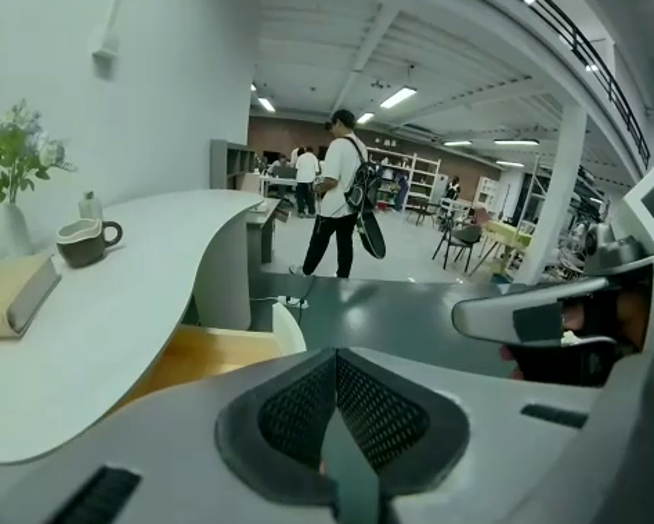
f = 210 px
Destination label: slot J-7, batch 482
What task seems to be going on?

It isn't clear, but the gripper is beside a desk with a mug on it and isn't plainly holding anything.

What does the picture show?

A wide-angle view from a gripper shows a curved white desk with a dark mug, flowers and a book, and people in a large open workspace behind it.

Depth reading at the point located at (210, 350)? Answer in centimetres.

39 cm

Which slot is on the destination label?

Slot J-7

Find the depth of point (264, 238). Answer in centimetres.

232 cm

Find the distance between point (361, 123) and the camera. Answer in centimetres.

480 cm

Give me the depth of point (165, 297). Answer in centimetres.

25 cm

